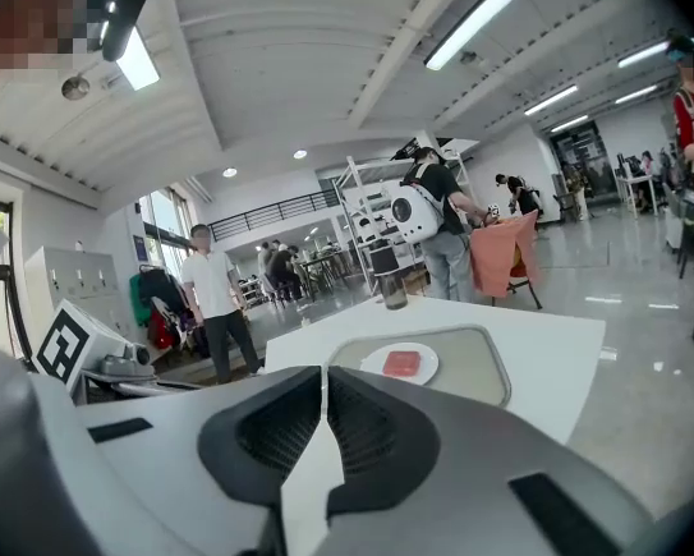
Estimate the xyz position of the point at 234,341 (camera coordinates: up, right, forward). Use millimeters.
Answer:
(-901, -1537, 2344)

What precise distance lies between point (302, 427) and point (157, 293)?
332.9cm

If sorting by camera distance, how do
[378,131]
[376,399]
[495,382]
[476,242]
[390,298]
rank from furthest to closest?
[378,131], [476,242], [390,298], [495,382], [376,399]

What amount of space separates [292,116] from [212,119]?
3.301 ft

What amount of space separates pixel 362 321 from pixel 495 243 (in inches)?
50.19

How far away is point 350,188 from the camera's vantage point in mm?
2540

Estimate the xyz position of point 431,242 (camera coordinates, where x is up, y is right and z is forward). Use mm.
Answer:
(271, 651, 1426)

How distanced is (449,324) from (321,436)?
38.8cm

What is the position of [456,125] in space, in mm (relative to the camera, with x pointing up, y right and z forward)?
(3024, 2295, 3040)

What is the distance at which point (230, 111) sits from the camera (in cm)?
148.5

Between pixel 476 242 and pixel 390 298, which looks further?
pixel 476 242

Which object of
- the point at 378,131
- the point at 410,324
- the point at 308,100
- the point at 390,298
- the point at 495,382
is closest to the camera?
the point at 495,382

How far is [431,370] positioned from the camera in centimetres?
33.0

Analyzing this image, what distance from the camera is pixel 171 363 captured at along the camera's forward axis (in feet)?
6.35

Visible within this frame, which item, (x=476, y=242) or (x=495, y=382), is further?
(x=476, y=242)

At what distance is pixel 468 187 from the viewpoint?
108.64 inches

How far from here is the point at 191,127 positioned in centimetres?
137.0

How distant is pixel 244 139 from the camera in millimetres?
1942

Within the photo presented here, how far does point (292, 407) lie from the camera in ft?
0.25

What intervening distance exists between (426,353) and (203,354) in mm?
2718

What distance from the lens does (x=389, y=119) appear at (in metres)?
2.67

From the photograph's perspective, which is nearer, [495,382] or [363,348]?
[495,382]

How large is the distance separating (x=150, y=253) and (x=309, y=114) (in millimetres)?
3699
